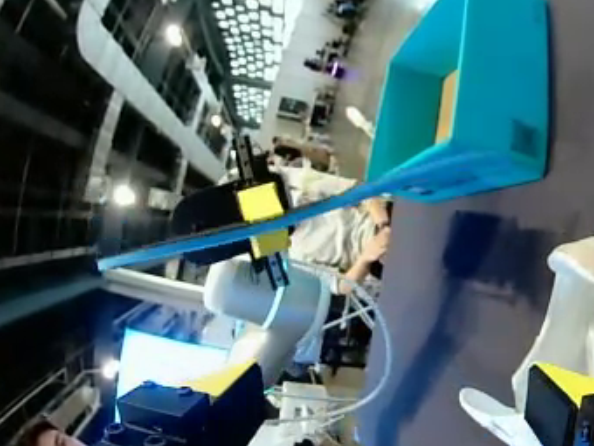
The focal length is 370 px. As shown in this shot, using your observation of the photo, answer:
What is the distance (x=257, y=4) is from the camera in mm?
7158

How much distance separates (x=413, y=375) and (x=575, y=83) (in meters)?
0.590

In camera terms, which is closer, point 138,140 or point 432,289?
point 432,289

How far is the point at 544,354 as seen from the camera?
8.94 inches

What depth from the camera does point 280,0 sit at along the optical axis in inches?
277.93

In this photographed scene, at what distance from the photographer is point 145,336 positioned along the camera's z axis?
187.1 centimetres

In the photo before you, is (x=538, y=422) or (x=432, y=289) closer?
(x=538, y=422)

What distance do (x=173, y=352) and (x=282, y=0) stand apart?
7551 millimetres

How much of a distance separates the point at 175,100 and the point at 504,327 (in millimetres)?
8650

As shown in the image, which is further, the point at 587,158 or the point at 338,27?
the point at 338,27

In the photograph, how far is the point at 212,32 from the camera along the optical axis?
25.653 ft

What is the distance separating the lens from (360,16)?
22.305 ft

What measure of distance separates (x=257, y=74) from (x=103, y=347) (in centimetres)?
690.2

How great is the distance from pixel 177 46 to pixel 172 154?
2436mm

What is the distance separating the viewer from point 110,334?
6917 mm

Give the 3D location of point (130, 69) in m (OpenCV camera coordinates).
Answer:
(-3.334, -2.816, 6.061)

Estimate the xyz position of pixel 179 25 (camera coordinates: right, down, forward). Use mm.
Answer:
(-2864, -4232, 7030)

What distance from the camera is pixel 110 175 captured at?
6.660m

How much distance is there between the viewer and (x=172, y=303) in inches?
280.96

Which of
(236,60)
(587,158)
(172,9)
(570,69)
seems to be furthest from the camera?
(236,60)

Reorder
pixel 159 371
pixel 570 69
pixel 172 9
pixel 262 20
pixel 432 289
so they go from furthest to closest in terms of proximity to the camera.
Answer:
pixel 262 20 → pixel 172 9 → pixel 159 371 → pixel 432 289 → pixel 570 69

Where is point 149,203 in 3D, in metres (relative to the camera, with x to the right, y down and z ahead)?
(-3.364, -0.435, 7.828)

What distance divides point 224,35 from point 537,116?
8.850 metres
